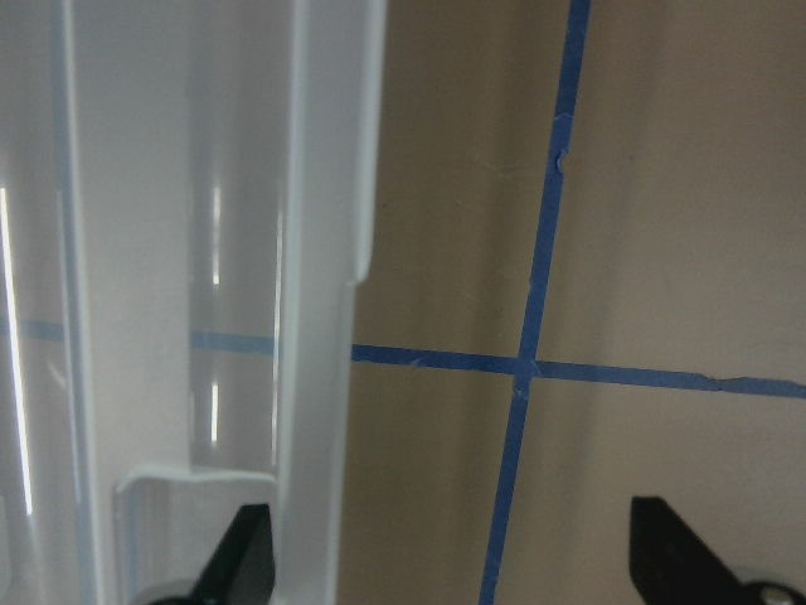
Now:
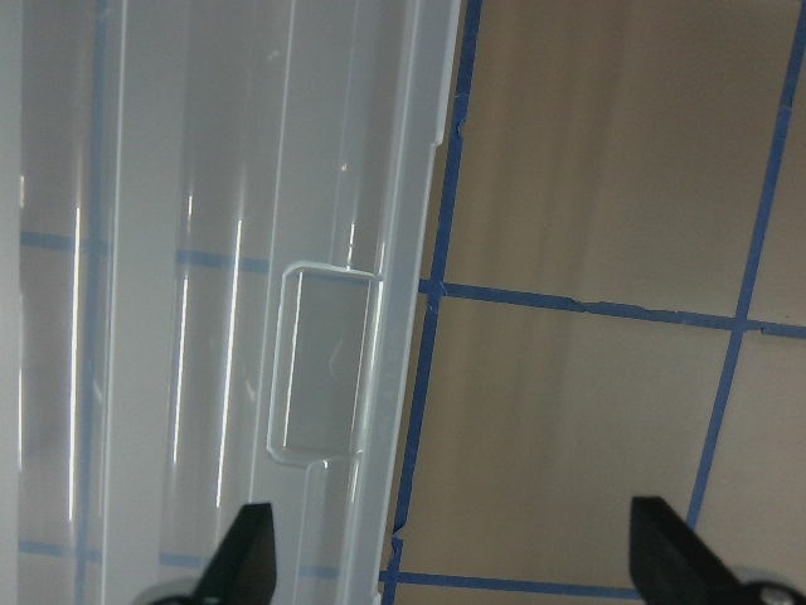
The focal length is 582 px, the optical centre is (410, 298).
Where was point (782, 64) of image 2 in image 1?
out of view
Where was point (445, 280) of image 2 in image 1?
[538, 357]
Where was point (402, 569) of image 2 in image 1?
out of view
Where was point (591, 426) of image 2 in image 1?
[721, 527]
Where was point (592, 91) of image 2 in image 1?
[742, 103]
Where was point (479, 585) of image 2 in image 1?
out of view
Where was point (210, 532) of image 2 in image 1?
out of view
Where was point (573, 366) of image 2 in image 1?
[702, 456]
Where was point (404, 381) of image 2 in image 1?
[486, 479]
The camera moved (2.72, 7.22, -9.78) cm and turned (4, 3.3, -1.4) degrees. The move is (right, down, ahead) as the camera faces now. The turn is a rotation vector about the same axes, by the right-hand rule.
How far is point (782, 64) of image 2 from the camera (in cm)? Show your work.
Match in image 1: out of view, so can't triangulate
Depth by eye ≈ 41.8 cm
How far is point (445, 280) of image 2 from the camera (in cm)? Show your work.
Match in image 1: (538, 357)
Lens distortion: small
Without the rotation = (538, 357) rotated by (-4, -3.3, 1.4) degrees = (502, 400)
Shift in y = 400 - 280 = 120 px
Pixels from centre = 400 - 298 = 102 px
Depth = (focal length × move down - pixels from centre × move ahead) / shift = (582 × 7.22 - 102 × (-9.78)) / 120 = (4202.04 - (-997.56)) / 120 = 5199.6 / 120 = 43.3 cm
